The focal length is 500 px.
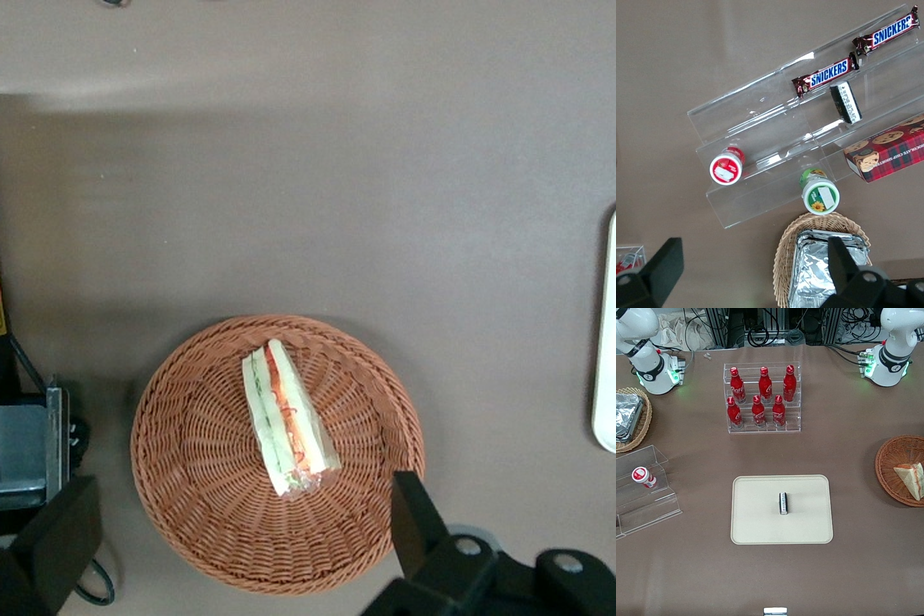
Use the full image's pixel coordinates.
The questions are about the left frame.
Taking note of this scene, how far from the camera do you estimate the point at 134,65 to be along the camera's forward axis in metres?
0.508

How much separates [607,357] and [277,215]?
0.366 m

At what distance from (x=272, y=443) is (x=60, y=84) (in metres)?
0.422

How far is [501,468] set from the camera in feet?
1.720

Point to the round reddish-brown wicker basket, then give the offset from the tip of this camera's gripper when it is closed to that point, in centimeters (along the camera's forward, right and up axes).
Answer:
(203,475), offset (37.5, -10.3, -12.7)

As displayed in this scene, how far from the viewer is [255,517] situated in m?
0.542

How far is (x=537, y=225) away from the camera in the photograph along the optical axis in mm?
493

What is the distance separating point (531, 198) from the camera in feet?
1.607

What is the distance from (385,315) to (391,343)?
0.031 metres

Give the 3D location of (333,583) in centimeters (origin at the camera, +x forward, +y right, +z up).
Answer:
(49.9, 2.6, -28.0)

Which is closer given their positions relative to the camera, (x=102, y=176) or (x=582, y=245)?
(x=582, y=245)

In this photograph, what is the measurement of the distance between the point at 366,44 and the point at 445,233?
200 mm

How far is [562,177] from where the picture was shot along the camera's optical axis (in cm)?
48.5

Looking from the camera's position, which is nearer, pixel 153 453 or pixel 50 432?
pixel 50 432

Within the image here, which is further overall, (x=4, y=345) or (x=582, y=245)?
(x=4, y=345)

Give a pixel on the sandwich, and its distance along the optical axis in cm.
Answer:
[286, 417], 44.0 cm

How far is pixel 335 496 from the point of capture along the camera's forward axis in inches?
21.06

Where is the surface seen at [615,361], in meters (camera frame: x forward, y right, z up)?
(0.499, 0.313, -0.054)

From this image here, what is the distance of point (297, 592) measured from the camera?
0.503m
